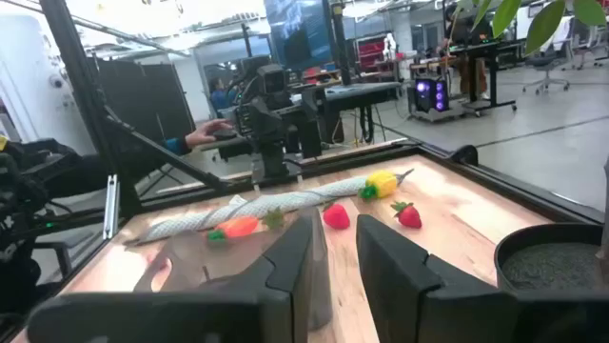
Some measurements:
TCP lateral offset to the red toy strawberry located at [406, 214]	5.5 in right
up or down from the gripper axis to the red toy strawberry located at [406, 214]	down
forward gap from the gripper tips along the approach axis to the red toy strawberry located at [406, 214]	12.4 in
